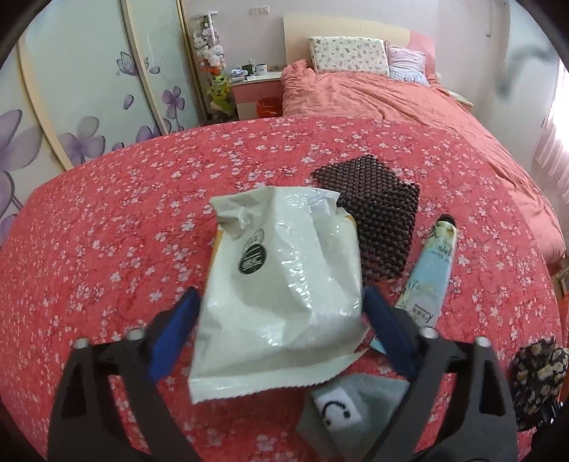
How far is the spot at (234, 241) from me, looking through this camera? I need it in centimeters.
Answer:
About 13.0 centimeters.
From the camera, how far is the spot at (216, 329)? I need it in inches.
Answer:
The depth is 3.4 inches.
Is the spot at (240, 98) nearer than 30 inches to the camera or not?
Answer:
no
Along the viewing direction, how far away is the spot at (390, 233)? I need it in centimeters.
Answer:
15.1 centimeters, roughly.
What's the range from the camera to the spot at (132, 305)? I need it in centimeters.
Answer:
Approximately 13.3 centimeters.
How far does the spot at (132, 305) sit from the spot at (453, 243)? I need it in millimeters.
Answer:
Roughly 246 millimeters in a straight line.
